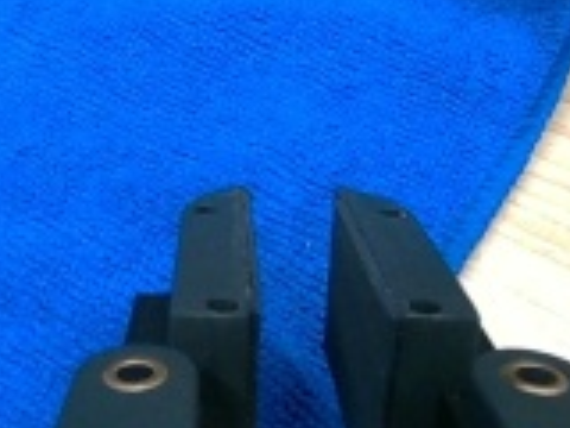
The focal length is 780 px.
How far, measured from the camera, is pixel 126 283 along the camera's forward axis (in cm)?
12.6

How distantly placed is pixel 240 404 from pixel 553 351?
0.235ft

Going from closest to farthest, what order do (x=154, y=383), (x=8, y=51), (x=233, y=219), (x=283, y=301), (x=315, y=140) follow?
(x=154, y=383)
(x=233, y=219)
(x=283, y=301)
(x=315, y=140)
(x=8, y=51)

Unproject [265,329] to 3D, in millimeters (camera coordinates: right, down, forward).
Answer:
(-3, 18, 121)

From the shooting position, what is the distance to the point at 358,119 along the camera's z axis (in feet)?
0.49

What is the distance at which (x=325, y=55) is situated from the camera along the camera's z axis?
0.528 feet

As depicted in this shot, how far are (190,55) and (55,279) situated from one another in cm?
6.0

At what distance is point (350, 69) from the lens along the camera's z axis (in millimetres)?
158

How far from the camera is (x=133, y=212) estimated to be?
0.14 metres

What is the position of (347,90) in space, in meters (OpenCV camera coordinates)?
(0.012, -0.024, 0.154)

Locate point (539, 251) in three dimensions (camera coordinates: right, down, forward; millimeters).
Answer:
(45, 7, 140)

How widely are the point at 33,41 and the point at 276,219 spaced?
74mm

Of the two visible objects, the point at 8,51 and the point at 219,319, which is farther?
the point at 8,51

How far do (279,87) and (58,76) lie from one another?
47mm

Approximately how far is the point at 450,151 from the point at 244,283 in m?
0.08

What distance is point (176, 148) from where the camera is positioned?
5.81 inches

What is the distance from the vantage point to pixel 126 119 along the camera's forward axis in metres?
0.15

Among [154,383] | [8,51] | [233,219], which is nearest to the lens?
[154,383]

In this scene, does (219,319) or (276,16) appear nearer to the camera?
(219,319)

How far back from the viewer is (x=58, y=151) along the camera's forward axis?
0.15 meters

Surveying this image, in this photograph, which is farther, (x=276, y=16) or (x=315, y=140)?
(x=276, y=16)

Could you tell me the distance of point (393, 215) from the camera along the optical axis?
0.313 ft

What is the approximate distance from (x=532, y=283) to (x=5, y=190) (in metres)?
0.10
